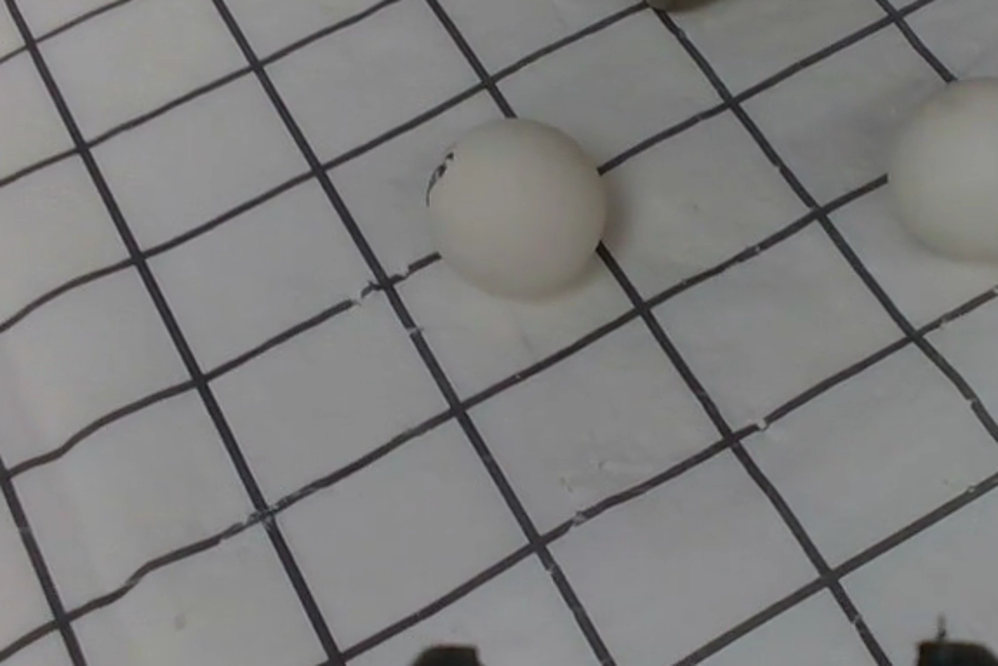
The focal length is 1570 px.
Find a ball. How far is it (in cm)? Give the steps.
Location: (512, 195)
Edges: (476, 287), (555, 128)
Apparent size = √((555 - 476)² + (287 - 128)²) = 178 px
Physical size ≈ 3.9 cm
Depth = focal length · physical size / apparent size = 1570 · 3.9 / 178 = 34.4 cm
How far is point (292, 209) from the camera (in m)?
0.380
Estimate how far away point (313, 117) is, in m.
0.393
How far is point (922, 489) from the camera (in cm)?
33.2
